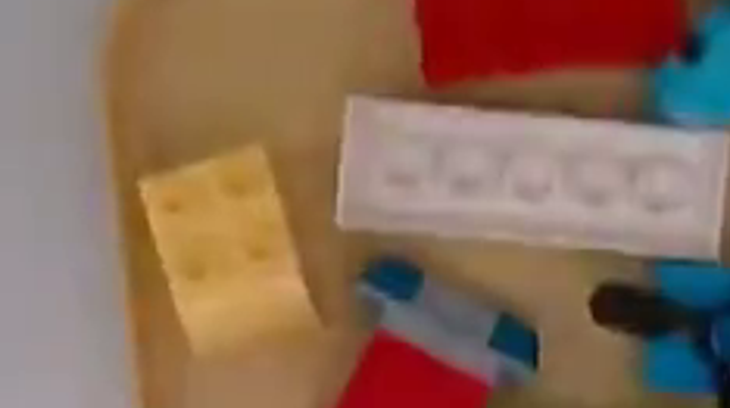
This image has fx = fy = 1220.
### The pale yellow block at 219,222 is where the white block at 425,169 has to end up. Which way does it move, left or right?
Left

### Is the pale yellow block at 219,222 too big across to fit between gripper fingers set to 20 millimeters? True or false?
True

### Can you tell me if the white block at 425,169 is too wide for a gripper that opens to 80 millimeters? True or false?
False

